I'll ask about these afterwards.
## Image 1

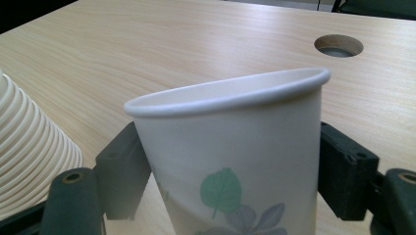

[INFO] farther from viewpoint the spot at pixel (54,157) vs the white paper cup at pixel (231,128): the spot at pixel (54,157)
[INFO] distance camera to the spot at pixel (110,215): 67 mm
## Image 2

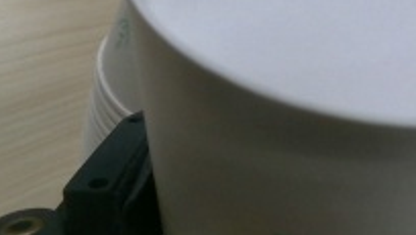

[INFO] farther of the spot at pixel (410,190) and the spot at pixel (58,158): the spot at pixel (58,158)
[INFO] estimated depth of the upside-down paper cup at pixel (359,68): 52 mm
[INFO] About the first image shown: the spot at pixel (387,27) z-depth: 250 mm
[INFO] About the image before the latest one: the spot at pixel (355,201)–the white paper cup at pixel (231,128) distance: 51 mm
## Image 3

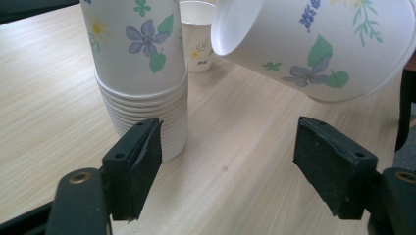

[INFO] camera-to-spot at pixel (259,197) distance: 208 mm
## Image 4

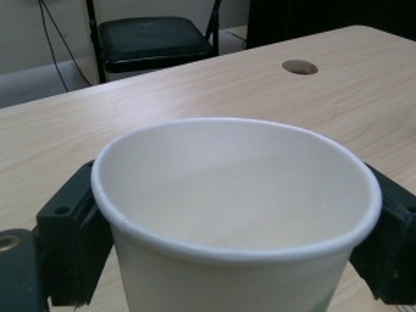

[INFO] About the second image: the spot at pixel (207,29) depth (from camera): 57 mm
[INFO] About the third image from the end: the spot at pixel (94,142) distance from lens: 199 mm
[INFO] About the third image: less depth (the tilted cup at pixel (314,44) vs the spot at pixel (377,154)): the tilted cup at pixel (314,44)
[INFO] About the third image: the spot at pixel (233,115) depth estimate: 274 mm
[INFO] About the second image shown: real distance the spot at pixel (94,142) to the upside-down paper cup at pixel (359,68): 161 mm
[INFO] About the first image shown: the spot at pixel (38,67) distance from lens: 295 mm
